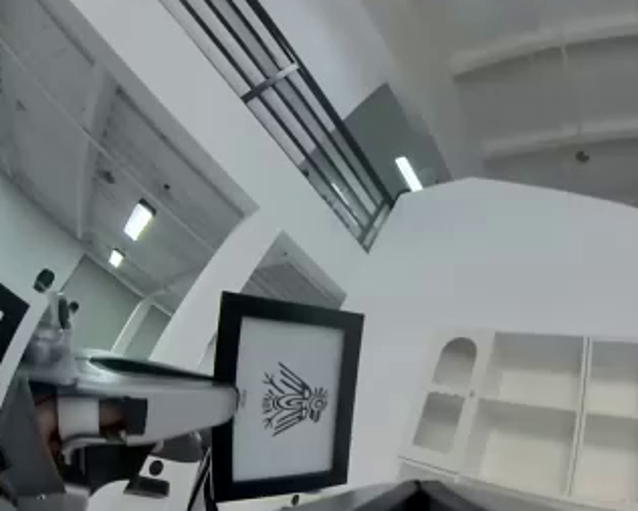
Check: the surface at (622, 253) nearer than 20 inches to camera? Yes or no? No
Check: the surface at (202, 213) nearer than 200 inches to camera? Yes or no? Yes
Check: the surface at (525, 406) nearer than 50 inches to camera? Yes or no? Yes
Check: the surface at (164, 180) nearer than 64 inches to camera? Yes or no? No
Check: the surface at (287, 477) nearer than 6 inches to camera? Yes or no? No
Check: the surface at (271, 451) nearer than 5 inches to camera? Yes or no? No
